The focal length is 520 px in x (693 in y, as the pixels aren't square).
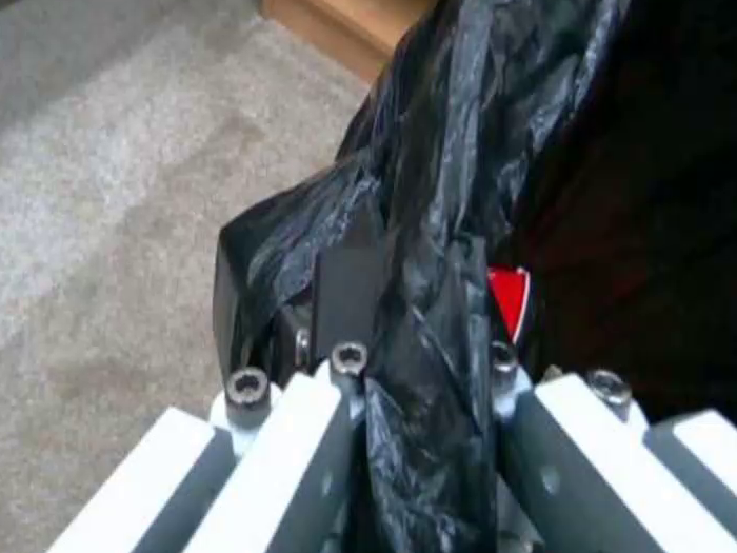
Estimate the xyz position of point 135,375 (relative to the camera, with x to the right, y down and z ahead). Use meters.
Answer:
(-0.208, 0.066, 0.455)

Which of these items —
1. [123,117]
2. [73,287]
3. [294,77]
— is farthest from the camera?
[294,77]

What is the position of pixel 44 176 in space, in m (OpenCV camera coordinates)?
(-0.345, -0.080, 0.527)

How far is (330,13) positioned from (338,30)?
23 millimetres

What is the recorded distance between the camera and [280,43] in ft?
2.604

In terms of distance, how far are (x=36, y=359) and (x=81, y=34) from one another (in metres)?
0.384

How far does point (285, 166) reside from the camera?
657 millimetres

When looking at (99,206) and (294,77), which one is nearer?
(99,206)

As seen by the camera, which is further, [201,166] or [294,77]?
[294,77]

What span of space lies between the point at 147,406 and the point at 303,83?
44.6 centimetres

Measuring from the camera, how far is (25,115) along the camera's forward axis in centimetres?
55.9

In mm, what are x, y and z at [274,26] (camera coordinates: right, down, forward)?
(-152, -303, 812)

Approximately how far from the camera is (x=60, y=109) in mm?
582

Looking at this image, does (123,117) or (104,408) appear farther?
(123,117)

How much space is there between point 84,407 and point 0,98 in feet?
1.067

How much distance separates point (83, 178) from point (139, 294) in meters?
0.136

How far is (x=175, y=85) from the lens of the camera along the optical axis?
0.665 m

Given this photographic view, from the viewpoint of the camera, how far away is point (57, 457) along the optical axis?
40.1cm

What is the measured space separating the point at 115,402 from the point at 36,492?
0.248 ft

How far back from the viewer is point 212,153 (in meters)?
0.624

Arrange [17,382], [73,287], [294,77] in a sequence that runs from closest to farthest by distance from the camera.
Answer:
1. [17,382]
2. [73,287]
3. [294,77]

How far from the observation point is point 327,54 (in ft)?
2.673

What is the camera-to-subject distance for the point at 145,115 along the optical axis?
621 mm
